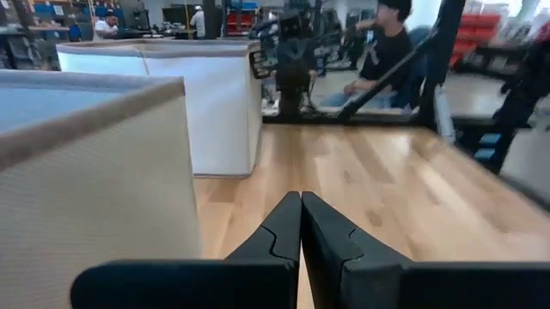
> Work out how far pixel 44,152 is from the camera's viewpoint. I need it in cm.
8.1
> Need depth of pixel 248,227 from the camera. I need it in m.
0.358
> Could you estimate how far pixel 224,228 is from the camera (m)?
0.355
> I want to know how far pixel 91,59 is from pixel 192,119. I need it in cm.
15.8
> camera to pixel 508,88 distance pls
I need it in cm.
73.2
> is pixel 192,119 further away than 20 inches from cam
Nope.
